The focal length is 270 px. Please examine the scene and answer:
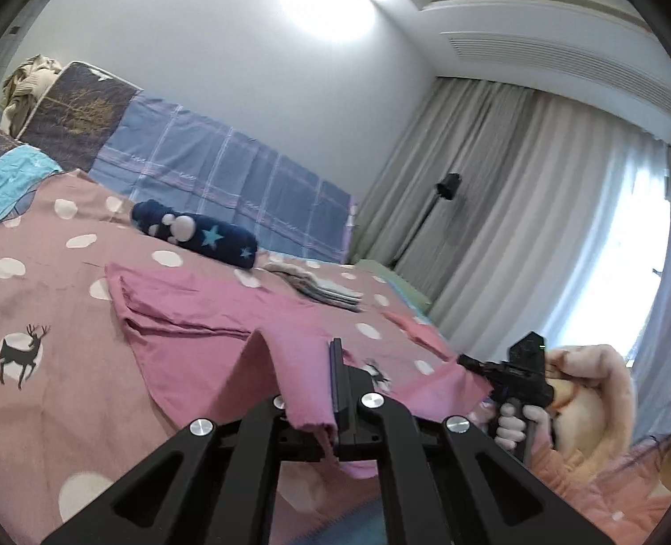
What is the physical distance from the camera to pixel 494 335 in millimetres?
1276

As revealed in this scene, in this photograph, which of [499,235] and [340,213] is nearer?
[499,235]

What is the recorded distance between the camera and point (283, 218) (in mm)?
1395

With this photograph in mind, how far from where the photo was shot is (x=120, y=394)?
180mm

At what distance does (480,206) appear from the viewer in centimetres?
145.1

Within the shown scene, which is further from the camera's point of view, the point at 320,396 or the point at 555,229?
the point at 555,229

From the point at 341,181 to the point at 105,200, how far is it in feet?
4.92

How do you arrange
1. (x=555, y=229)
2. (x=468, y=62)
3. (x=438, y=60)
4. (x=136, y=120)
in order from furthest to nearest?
(x=438, y=60) > (x=468, y=62) > (x=555, y=229) > (x=136, y=120)

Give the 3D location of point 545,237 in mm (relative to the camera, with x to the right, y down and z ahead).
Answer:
(1155, -202, 1176)

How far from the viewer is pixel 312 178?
60.84 inches

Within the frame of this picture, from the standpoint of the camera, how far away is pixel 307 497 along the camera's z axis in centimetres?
19.2

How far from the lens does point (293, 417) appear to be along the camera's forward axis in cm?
7.0

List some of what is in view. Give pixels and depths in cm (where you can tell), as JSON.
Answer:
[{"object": "bed", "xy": [66, 300]}, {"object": "navy starred roll", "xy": [199, 236], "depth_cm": 59.9}, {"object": "pink garment", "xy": [190, 318], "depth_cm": 35.6}]

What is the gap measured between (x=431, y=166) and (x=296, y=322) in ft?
5.38

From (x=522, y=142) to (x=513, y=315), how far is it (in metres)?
1.10

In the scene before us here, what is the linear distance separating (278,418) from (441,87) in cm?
255.9

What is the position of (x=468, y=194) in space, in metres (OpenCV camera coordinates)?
(0.826, -0.484, 1.515)

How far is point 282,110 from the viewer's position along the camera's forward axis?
135.4cm
